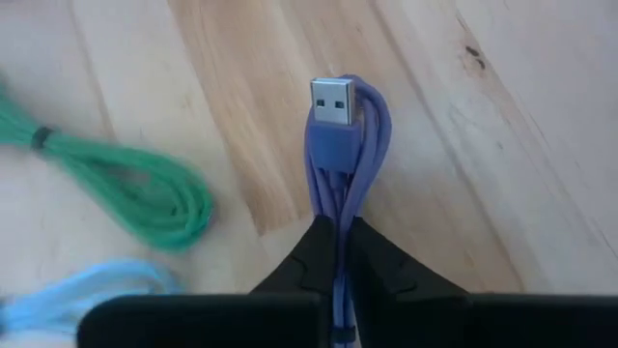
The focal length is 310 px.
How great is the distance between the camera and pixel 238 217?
12.2 centimetres

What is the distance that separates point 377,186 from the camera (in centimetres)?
11.4

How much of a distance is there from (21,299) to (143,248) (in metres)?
0.059

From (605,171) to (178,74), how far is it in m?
0.163

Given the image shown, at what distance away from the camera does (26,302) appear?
129 millimetres

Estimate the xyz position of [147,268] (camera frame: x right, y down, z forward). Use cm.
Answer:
(-6.3, 3.6, 12.1)

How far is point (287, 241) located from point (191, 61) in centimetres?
8.7

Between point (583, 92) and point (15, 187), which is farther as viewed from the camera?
point (15, 187)

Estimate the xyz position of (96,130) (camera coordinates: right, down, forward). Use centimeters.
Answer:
(-9.6, -2.0, 13.9)

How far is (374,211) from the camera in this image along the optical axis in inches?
4.45

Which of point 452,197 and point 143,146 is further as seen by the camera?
point 143,146

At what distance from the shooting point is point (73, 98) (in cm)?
14.3

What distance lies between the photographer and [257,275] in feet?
0.388

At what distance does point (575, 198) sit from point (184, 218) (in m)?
0.136

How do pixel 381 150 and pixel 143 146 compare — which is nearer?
pixel 381 150

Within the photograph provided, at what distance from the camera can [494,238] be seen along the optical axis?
105mm

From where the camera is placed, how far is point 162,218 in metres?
0.118

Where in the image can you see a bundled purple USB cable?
(346, 145)
